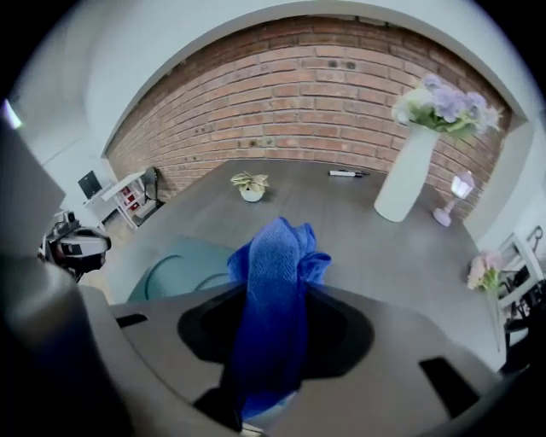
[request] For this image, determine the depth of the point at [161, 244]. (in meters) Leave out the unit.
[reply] 0.27
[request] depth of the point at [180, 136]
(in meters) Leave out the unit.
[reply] 0.72
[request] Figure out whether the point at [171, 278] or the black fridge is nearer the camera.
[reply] Not visible
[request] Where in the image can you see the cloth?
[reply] [277, 252]
